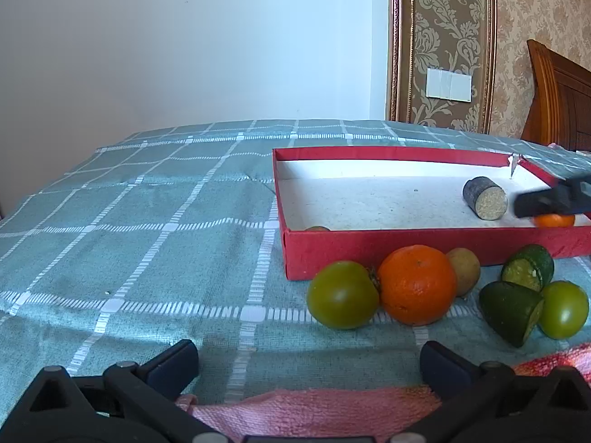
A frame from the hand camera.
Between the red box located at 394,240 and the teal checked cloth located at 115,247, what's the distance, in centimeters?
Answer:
21.0 cm
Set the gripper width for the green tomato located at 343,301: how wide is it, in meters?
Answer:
0.034 m
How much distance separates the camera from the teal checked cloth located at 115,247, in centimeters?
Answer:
23.9 cm
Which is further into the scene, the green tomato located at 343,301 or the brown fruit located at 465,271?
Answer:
the brown fruit
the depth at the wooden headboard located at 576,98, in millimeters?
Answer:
930 mm
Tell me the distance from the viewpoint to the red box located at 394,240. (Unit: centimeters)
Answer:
19.1 cm
